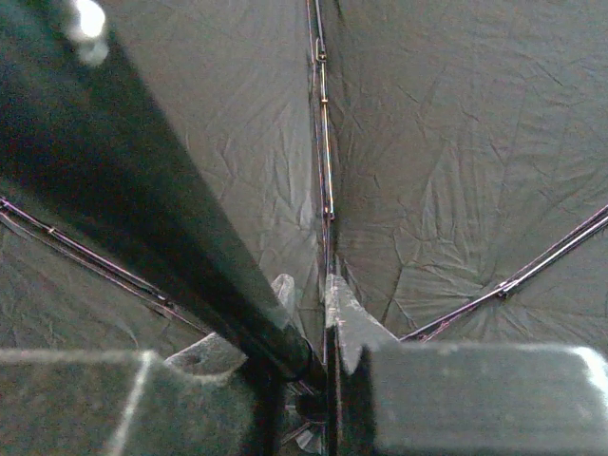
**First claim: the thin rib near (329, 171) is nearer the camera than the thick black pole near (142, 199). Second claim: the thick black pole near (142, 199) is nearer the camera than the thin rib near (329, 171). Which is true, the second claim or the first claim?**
the second claim

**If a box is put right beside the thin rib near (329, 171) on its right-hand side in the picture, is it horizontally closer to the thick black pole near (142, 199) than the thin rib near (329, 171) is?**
no

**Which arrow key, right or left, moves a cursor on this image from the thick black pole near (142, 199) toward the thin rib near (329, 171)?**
right

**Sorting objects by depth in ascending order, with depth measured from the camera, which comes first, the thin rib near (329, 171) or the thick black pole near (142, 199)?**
the thick black pole

